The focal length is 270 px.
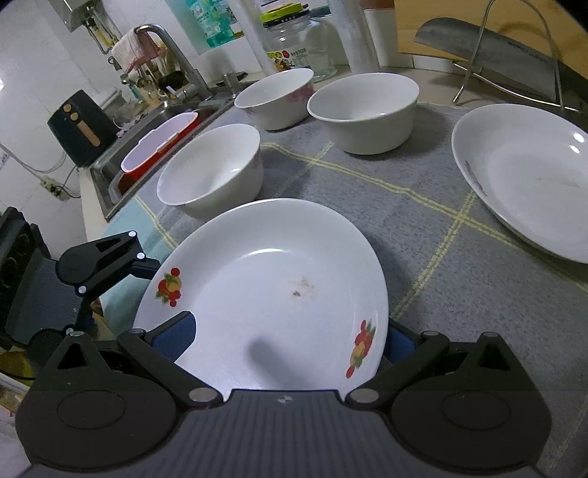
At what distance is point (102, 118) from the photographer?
2.739ft

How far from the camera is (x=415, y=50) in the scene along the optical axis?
23.7cm

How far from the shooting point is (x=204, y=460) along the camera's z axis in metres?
0.035

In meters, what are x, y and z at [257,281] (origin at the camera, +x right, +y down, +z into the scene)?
(-0.020, 0.020, 0.198)

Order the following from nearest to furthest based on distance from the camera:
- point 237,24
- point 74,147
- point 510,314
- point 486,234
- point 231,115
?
point 510,314, point 486,234, point 231,115, point 237,24, point 74,147

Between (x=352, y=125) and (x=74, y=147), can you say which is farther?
(x=74, y=147)

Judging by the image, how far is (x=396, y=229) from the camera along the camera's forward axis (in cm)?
18.4

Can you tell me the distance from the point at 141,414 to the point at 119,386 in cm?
1.2

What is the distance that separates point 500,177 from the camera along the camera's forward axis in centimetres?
16.4

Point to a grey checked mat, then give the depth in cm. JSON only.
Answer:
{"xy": [404, 206], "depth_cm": 19.2}

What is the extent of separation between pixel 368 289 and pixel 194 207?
0.153 meters

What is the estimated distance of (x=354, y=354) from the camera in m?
0.131

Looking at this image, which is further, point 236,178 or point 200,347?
point 236,178

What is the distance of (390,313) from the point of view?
0.153 meters

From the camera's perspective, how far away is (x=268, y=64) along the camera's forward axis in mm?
440

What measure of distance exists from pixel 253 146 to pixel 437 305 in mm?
200

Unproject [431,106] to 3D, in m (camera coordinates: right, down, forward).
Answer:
(0.169, -0.169, 0.251)

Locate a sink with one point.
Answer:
(154, 143)

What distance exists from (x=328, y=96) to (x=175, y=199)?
186 mm
